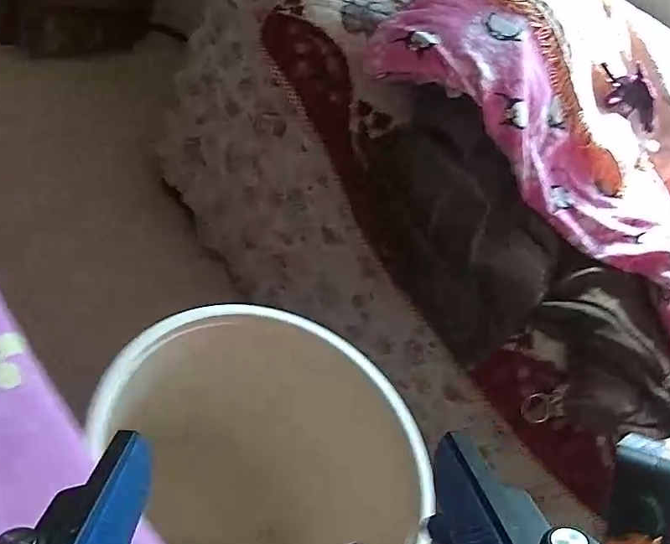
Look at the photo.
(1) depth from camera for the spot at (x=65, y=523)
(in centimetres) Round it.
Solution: 7 cm.
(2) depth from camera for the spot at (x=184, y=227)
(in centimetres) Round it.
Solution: 94 cm.
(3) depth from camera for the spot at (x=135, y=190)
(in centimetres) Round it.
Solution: 93 cm.
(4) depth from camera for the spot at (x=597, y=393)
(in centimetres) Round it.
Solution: 53 cm.
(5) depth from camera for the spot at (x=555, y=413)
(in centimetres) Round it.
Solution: 54 cm.
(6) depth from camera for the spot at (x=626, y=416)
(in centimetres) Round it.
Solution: 53 cm.
